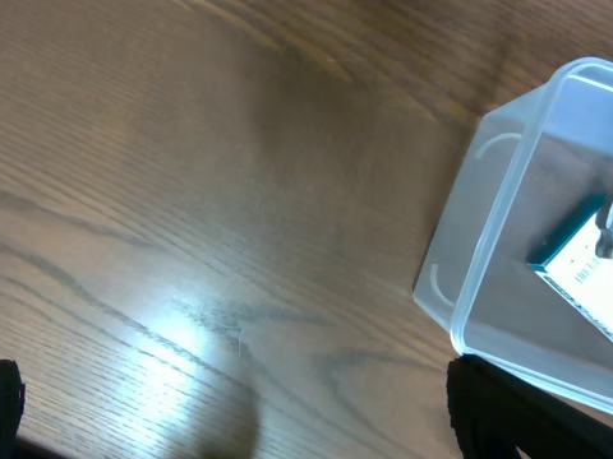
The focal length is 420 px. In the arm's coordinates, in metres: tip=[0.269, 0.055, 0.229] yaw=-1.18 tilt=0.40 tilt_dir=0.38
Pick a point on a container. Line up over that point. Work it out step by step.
Container: at (565, 139)
Going straight down, the gripper lands at: (246, 256)
Error right in the image: about 0.251 m
Error up in the image: about 0.095 m
Image right, in the arm's axes = (cos(yaw), sin(yaw)) = (cos(-1.18), sin(-1.18)) = (0.381, -0.925)
Image up, in the arm's axes = (-sin(yaw), cos(yaw)) = (0.925, 0.381)
Move = error right * image right + error up * image up = 0.251 * (0.381, -0.925) + 0.095 * (0.925, 0.381) = (0.184, -0.196) m
New position = tip + move = (0.269, 0.055) + (0.184, -0.196) = (0.453, -0.141) m
Length of the move = sqrt(0.184^2 + (-0.196)^2) = 0.269 m
Lined up before the move (within 0.02 m)? 0.269 >= 0.02, so no
